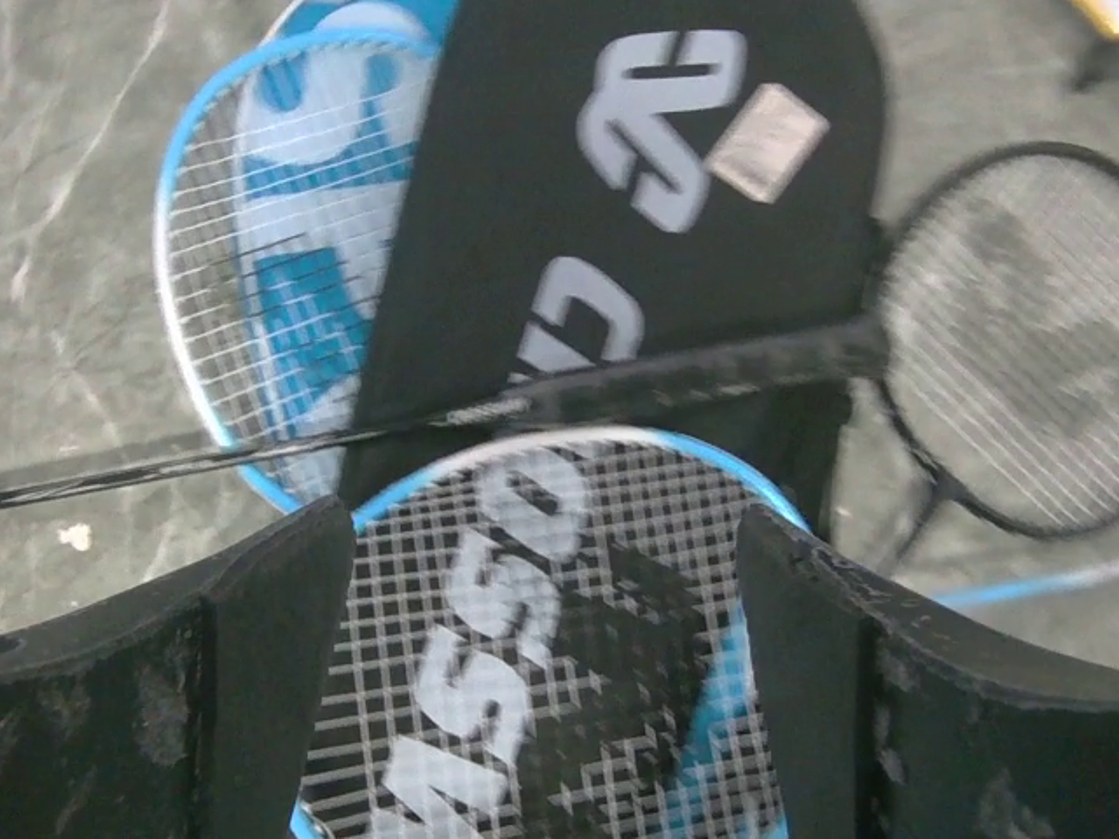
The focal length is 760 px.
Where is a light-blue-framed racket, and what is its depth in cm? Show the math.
Location: (284, 173)
Endpoints: (158, 200), (386, 256)
Apparent size = sqrt((386 - 158)^2 + (256 - 200)^2) = 235 px
True size ≈ 9.8 cm
Distance from the camera = focal length * true size / apparent size = 760 * 9.8 / 235 = 31.7 cm
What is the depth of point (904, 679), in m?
0.073
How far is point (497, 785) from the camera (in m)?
0.309
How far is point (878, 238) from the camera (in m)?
0.389
